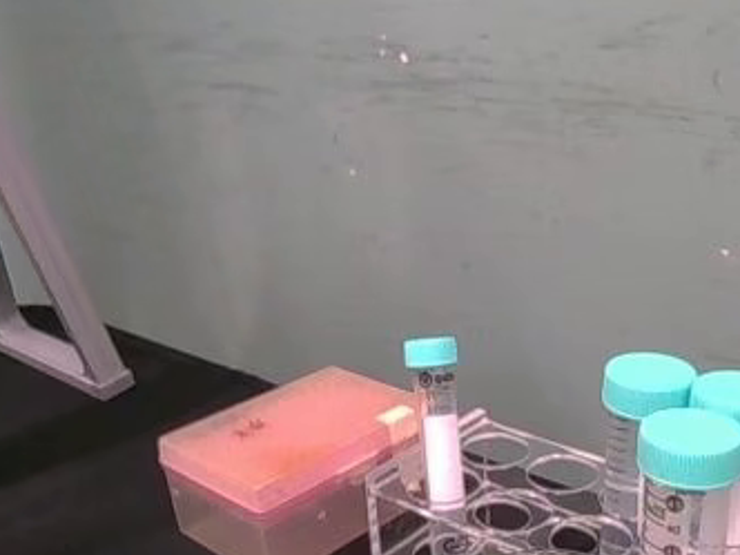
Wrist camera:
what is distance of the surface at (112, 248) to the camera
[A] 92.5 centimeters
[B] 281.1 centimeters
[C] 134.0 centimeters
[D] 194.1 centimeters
C
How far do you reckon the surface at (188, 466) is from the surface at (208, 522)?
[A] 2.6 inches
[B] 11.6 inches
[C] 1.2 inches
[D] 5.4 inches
C
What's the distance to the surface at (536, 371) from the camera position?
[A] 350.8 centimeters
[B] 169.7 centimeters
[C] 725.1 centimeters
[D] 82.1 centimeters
D
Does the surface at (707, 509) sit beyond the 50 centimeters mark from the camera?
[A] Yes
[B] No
B
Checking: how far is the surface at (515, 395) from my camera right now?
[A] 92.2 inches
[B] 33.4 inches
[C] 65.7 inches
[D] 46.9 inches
B
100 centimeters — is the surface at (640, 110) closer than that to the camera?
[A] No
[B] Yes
B
